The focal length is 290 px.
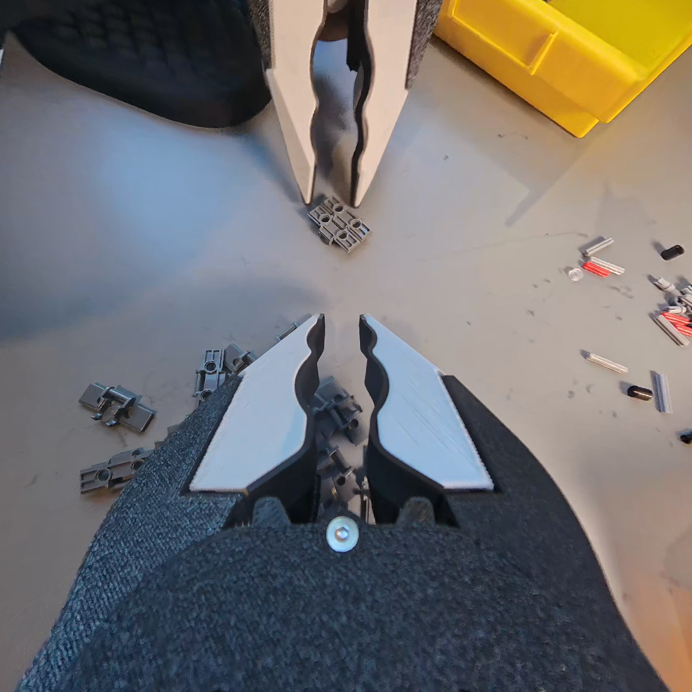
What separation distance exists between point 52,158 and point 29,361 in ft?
0.45

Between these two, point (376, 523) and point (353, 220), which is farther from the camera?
point (353, 220)

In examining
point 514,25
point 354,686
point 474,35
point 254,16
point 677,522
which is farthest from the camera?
point 474,35

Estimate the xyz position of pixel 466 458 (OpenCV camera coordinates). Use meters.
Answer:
(0.029, 0.027, 0.069)

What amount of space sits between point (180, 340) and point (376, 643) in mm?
169

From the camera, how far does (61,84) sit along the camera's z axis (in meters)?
0.21

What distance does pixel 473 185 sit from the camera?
211 mm

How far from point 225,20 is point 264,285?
19.9 cm

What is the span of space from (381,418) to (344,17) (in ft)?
0.76

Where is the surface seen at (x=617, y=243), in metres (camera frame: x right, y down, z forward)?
(0.192, -0.072, 0.205)

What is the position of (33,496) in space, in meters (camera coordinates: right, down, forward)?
(-0.155, 0.074, 0.144)

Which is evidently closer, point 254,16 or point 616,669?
point 616,669

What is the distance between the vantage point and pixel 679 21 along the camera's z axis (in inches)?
10.53

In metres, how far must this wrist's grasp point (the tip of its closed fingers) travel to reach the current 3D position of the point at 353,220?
0.08

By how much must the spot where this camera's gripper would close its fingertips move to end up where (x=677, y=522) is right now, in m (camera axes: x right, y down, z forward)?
(0.183, 0.112, 0.008)

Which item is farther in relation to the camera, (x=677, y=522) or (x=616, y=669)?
(x=677, y=522)

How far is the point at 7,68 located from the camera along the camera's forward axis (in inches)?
8.18

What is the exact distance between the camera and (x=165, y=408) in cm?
15.9

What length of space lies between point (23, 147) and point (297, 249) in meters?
0.20

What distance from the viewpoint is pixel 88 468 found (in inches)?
5.84

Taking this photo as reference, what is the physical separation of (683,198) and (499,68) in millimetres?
171

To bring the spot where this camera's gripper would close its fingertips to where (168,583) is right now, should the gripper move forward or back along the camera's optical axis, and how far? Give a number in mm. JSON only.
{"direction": "back", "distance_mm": 107}

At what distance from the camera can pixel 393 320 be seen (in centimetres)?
18.0

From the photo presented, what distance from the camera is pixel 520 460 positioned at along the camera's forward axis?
6.9 centimetres

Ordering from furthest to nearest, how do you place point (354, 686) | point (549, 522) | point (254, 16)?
point (254, 16) > point (549, 522) > point (354, 686)

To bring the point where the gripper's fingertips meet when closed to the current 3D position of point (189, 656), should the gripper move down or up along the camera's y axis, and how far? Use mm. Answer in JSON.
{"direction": "down", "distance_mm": 56}

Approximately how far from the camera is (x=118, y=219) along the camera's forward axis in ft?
0.61
